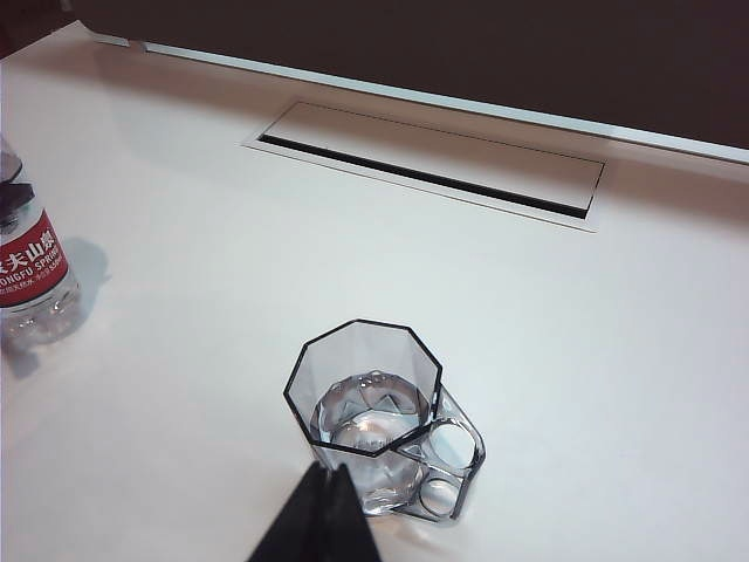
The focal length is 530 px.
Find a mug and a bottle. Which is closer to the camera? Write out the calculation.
Mug: pixel (370, 403), depth ≈ 34.6 cm
Bottle: pixel (40, 293), depth ≈ 39.2 cm
Compare the depths: 34.6 < 39.2
Closer: mug
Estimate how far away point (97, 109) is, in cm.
68.9
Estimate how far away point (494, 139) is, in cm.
59.1
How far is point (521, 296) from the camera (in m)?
0.438
